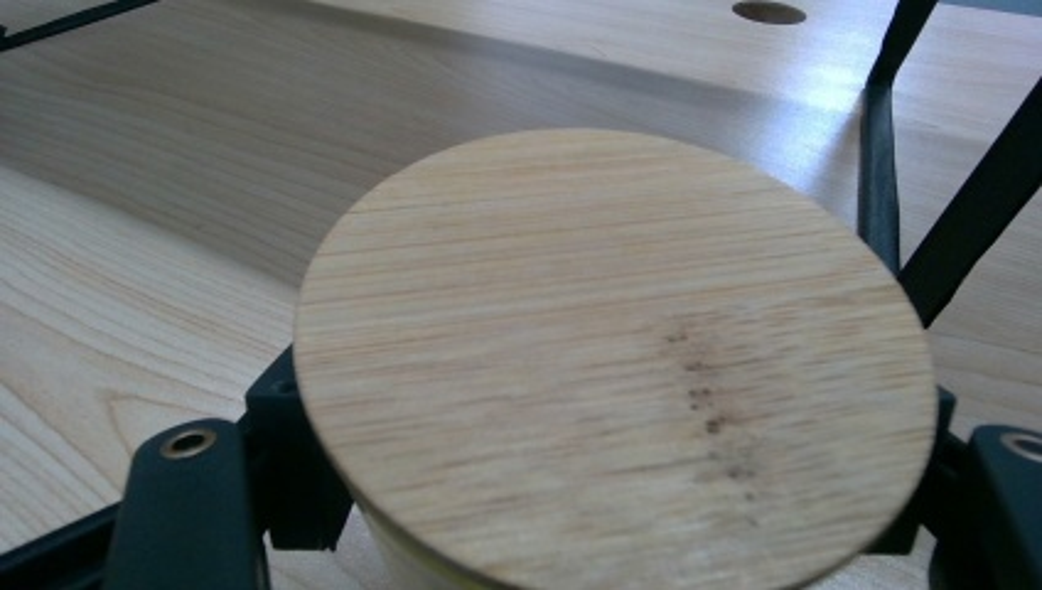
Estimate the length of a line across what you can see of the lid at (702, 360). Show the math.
Real size ≈ 6.1 cm
Opposite edges: (296, 360), (930, 360)
Size in the image = 930 − 296 = 634 px
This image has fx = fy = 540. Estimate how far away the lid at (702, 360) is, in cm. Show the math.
Distance = focal length × real size / size in the image = 540 × 6.1 / 634 = 5.2 cm
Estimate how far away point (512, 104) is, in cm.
26.7
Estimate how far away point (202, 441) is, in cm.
6.6
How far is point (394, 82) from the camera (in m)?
0.282
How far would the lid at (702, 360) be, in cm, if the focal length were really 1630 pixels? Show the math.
Distance = focal length × real size / size in the image = 1630 × 6.1 / 634 = 15.7 cm
